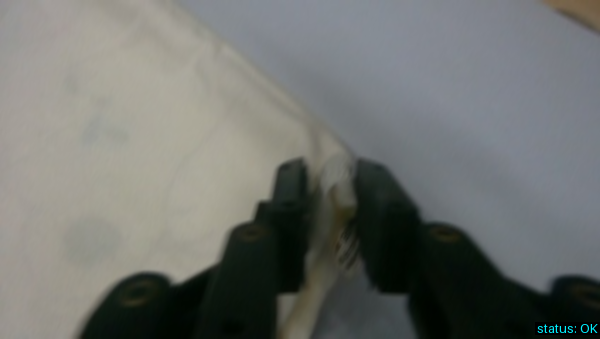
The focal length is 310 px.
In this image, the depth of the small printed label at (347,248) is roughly 9.0 centimeters.
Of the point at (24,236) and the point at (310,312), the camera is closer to the point at (310,312).
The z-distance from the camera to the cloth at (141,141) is 14.4 centimeters.
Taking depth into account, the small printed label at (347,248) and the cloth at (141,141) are 10.9 centimeters apart.
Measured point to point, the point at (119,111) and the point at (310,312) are 13.0 centimeters apart.
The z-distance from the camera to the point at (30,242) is 12.7 centimeters.
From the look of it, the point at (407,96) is 15.1 centimeters from the camera.
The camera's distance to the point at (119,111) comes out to 15.1 centimeters.
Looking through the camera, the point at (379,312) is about 11.6 centimeters away.
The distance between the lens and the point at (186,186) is 13.6 centimeters.
